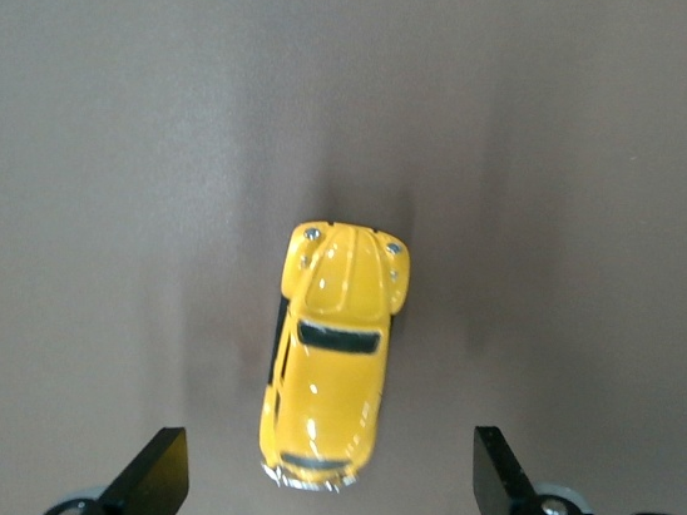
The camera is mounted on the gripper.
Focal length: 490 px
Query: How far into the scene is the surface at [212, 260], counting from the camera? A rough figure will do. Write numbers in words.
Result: nineteen centimetres
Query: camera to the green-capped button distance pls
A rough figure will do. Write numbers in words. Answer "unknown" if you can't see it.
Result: unknown
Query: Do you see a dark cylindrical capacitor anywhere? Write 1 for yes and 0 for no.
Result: 0
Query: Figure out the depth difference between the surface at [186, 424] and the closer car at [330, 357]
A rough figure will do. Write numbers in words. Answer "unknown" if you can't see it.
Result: three centimetres
